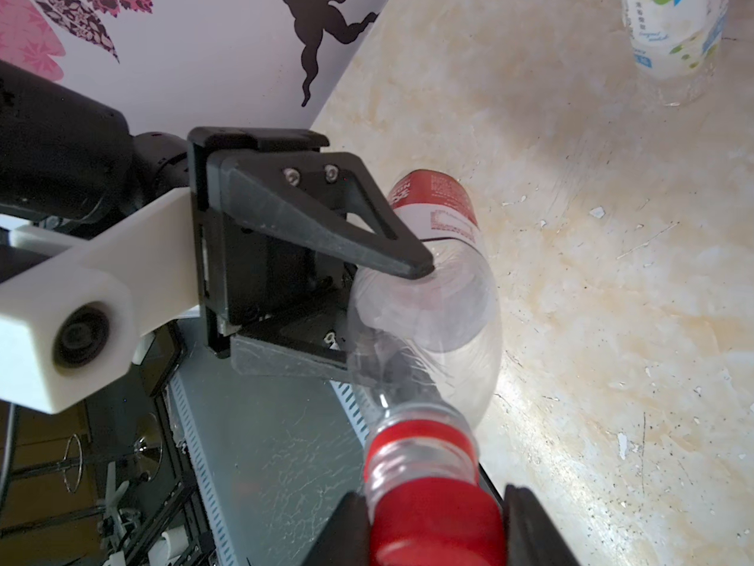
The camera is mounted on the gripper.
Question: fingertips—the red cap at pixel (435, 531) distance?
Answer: ~16 mm.

